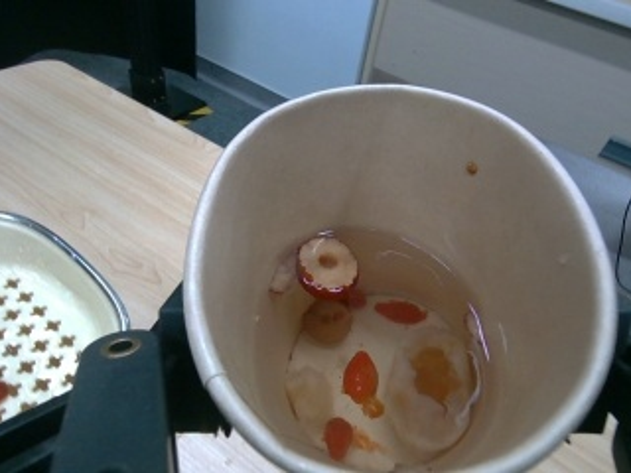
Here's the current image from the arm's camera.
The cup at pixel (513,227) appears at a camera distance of 9.4 cm.
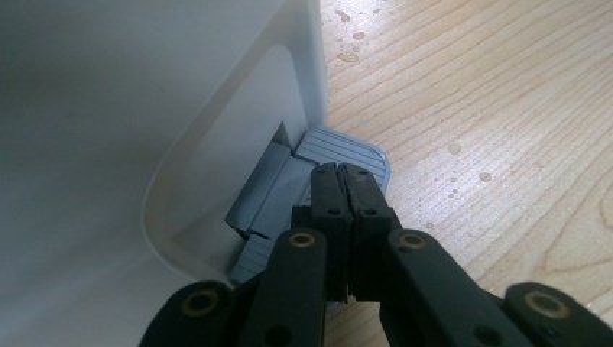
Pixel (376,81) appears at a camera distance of 15.9 cm.
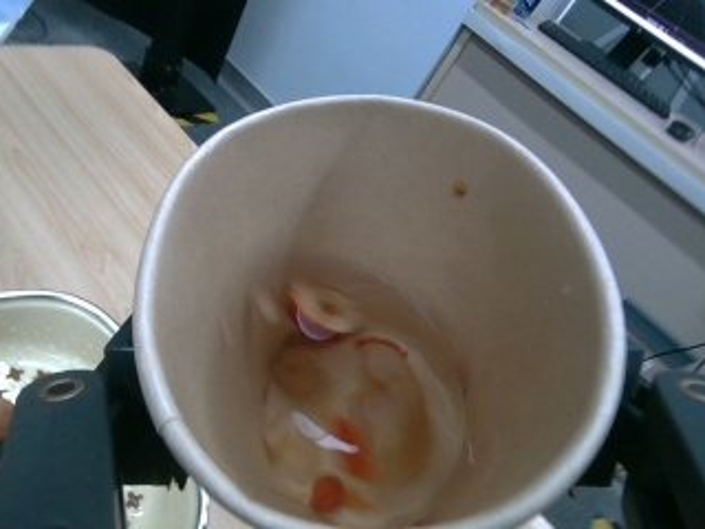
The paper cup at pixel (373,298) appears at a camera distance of 14.1 cm.
